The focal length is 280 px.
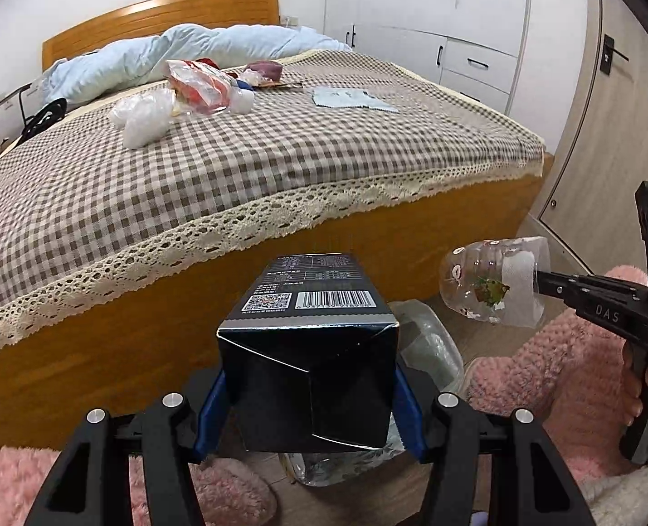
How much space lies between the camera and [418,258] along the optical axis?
1.374ft

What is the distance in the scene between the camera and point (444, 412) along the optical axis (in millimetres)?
66

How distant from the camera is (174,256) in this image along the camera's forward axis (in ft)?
0.637

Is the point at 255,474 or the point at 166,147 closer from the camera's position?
the point at 166,147

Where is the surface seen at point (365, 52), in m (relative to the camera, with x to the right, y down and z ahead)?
(0.309, -1.474, 1.533)

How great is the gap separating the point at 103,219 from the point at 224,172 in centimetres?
10.5

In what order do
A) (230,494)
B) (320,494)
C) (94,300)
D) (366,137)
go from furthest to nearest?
(320,494) → (230,494) → (366,137) → (94,300)

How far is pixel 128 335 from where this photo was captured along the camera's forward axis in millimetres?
215

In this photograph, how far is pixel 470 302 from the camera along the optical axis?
0.610ft

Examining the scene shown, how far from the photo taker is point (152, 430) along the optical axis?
2.09 inches

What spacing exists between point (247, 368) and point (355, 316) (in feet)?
0.131

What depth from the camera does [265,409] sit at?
0.089 m

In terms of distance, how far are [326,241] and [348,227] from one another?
2.7 centimetres

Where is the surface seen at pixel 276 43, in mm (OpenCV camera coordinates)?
(-162, -834, 802)

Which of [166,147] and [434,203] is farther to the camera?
[434,203]

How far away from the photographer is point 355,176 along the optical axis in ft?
0.813

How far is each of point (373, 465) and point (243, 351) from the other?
0.314 meters

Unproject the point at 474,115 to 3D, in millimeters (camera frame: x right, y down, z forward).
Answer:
(335, -327, 489)

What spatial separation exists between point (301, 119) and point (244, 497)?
1.824 ft

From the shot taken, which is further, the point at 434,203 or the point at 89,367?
the point at 434,203

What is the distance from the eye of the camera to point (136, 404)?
0.963ft

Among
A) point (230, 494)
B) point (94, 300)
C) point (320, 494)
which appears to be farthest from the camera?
point (320, 494)

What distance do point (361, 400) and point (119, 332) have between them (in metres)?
0.238
